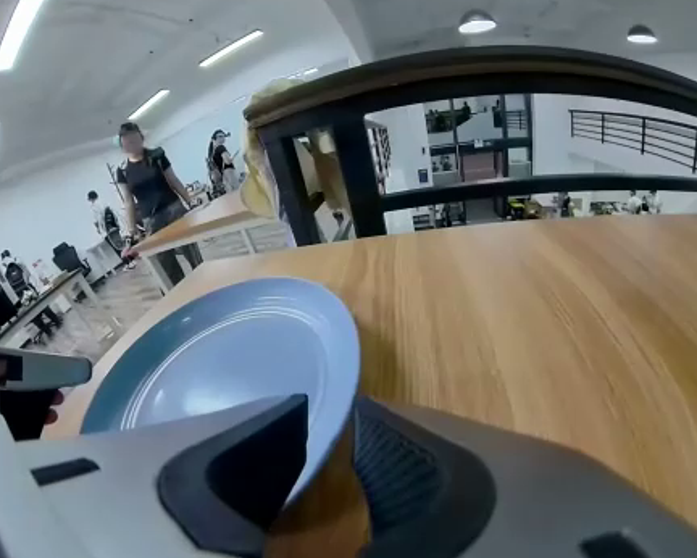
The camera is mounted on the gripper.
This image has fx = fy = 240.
Estimate how far from the lens the point at column 284, row 408 is. Report lengths in centimetres. Return JSON.
Answer:
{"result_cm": 8.4}
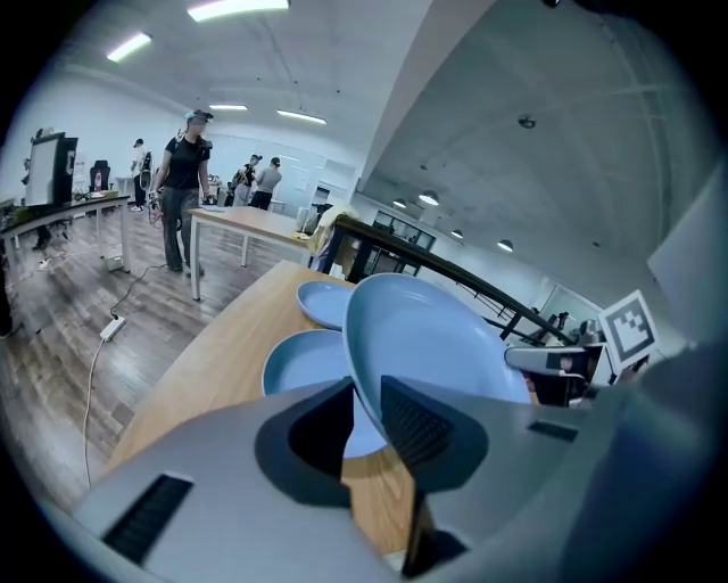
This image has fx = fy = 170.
Estimate how far from the lens the point at column 447, row 235 is. Report lengths in centimetres. Return JSON.
Answer:
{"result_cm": 675.1}
